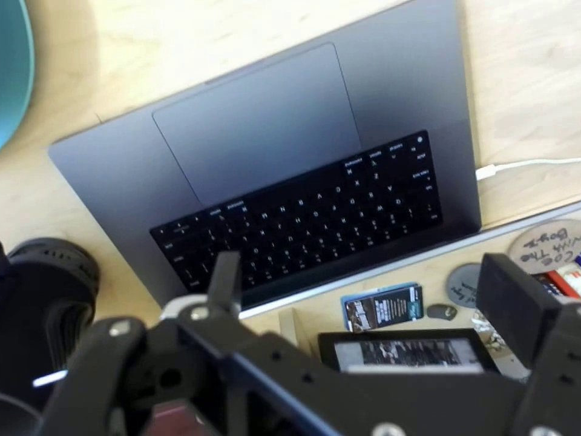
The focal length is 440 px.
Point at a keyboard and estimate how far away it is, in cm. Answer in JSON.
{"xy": [342, 209], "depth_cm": 44.4}
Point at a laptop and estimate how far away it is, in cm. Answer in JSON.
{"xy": [297, 164], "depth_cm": 41.4}
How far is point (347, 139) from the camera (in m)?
0.405
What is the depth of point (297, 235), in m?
0.456
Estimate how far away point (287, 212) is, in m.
0.440
